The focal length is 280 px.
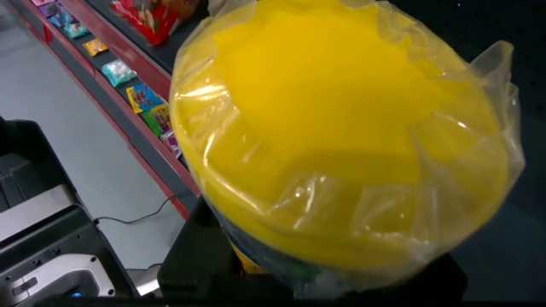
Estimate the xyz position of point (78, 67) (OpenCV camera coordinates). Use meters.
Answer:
(-1.129, -0.515, 1.646)

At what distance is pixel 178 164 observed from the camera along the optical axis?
817 mm

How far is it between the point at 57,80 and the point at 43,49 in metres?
0.357

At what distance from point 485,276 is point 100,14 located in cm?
67.5

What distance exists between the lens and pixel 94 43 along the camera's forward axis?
112.2 cm

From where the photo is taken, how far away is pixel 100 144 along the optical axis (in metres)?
1.461

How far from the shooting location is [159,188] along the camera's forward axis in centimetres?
130.6

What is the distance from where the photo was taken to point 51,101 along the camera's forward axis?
164.2 cm

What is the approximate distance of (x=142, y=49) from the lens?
17.60 inches

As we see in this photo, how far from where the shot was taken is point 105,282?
0.399m

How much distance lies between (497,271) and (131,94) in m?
1.004

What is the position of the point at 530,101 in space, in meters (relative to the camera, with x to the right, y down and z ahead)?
(0.331, -0.068, 0.357)

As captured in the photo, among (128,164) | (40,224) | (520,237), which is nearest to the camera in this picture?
(520,237)

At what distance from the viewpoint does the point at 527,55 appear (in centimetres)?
33.5

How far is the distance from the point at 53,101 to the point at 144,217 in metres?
1.007

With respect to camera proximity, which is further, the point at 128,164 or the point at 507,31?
the point at 128,164

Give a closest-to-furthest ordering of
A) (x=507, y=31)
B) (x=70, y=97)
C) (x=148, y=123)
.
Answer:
(x=507, y=31) → (x=148, y=123) → (x=70, y=97)

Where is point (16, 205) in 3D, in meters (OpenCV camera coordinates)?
(-0.392, 0.077, 0.434)

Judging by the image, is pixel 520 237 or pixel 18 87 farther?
pixel 18 87

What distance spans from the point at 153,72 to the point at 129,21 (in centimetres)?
14.1

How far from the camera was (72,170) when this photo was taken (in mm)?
1400

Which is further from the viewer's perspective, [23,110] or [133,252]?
[23,110]

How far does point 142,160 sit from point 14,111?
0.971 meters
